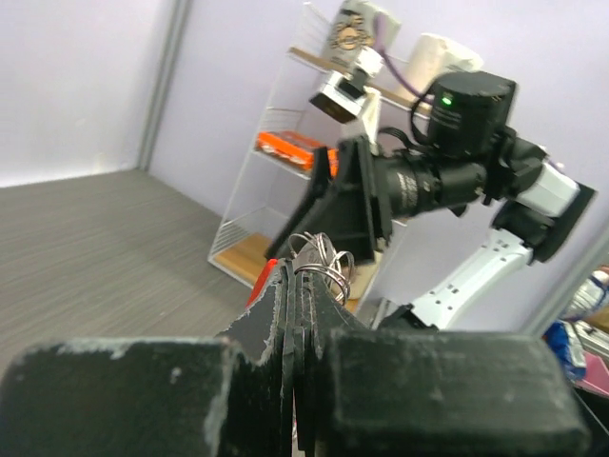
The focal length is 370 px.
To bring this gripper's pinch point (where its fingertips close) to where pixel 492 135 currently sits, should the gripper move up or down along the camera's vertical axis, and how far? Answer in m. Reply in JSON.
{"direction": "up", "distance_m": 0.102}

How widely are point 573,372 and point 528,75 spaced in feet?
1.936

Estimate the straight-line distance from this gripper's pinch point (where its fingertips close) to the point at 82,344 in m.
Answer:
0.116

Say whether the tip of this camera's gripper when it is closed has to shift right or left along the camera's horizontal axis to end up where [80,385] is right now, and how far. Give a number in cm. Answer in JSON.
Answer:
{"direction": "left", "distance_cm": 1.6}

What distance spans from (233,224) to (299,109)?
0.278m

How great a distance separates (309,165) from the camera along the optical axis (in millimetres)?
630

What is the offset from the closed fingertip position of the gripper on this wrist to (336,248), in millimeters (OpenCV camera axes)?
(28, -4, 148)

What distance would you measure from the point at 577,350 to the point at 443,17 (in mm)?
720

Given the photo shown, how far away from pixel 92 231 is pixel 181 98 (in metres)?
0.430

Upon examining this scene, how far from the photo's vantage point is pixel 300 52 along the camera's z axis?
58.0cm

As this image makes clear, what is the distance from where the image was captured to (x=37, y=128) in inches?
28.01

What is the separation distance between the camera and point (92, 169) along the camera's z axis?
2.857 feet

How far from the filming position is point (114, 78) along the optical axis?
813 mm

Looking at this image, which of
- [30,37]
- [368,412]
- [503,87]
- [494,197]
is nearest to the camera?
[368,412]

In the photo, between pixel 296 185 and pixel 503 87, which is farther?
pixel 296 185

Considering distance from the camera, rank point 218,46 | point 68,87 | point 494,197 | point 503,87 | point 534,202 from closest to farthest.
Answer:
1. point 503,87
2. point 494,197
3. point 534,202
4. point 68,87
5. point 218,46

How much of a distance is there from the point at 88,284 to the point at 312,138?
0.498 meters

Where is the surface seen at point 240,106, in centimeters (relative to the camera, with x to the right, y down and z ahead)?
(-15.3, -29.3, 87.9)

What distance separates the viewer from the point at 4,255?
53.5 centimetres

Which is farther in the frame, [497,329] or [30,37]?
[497,329]

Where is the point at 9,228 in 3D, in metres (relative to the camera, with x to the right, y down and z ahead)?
(-0.473, -0.004, 0.591)

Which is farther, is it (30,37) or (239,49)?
(239,49)

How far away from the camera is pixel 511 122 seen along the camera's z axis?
27.61 inches

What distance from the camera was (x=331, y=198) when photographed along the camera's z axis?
0.289m

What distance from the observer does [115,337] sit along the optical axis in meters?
0.490

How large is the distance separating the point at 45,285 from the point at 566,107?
0.899 m

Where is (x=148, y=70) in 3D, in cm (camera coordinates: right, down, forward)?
(-37.4, -38.2, 88.6)
